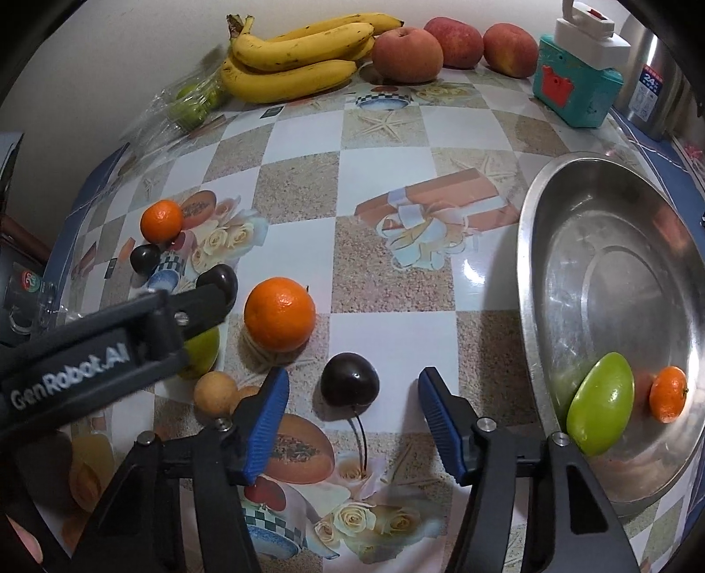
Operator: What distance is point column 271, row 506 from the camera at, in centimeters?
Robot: Approximately 11.6 cm
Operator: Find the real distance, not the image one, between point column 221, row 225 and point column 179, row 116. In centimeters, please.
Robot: Approximately 22.3 cm
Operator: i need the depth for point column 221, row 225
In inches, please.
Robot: Approximately 7.3 in
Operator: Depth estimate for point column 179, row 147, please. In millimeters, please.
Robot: Approximately 247 mm
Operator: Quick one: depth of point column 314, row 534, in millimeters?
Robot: Approximately 108 mm
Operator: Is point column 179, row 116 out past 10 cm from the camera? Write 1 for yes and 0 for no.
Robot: 1
